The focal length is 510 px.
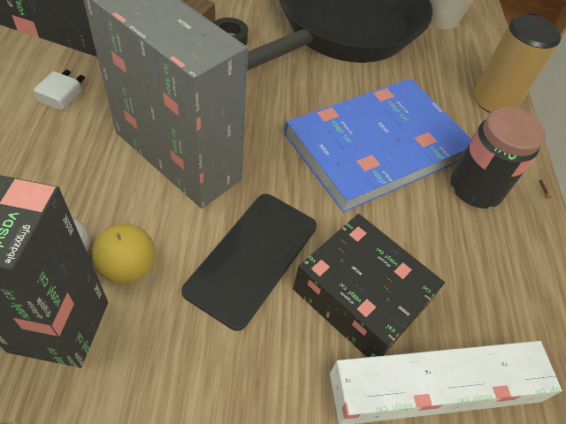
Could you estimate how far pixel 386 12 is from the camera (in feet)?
2.751

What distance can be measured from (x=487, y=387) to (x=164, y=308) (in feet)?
1.023

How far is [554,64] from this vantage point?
222.3 centimetres

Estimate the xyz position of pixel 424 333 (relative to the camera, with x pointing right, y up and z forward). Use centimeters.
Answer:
(14.4, -12.4, 52.3)

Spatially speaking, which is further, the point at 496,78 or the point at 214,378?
the point at 496,78

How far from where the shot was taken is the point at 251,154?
64.0 centimetres

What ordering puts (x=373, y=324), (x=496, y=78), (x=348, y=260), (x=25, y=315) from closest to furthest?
(x=25, y=315) < (x=373, y=324) < (x=348, y=260) < (x=496, y=78)

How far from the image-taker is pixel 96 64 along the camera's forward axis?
0.708 m

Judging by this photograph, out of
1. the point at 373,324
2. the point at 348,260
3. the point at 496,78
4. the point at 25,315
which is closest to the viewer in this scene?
the point at 25,315

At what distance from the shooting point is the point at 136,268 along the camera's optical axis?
49.1cm

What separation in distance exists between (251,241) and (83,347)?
196mm

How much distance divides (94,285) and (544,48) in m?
0.585

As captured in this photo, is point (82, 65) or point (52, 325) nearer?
point (52, 325)

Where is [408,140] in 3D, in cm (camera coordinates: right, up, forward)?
(15.8, 9.0, 64.5)

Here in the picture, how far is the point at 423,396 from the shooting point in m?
0.446

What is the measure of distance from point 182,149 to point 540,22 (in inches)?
19.07

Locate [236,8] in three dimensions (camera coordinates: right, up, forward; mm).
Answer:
(-74, 324, 813)

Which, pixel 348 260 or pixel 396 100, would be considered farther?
pixel 396 100

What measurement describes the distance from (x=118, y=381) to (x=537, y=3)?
5.863 feet

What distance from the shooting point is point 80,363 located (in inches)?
18.33

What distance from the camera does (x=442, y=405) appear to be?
1.473 ft

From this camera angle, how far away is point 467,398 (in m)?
0.449

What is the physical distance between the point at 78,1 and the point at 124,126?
18.6 centimetres
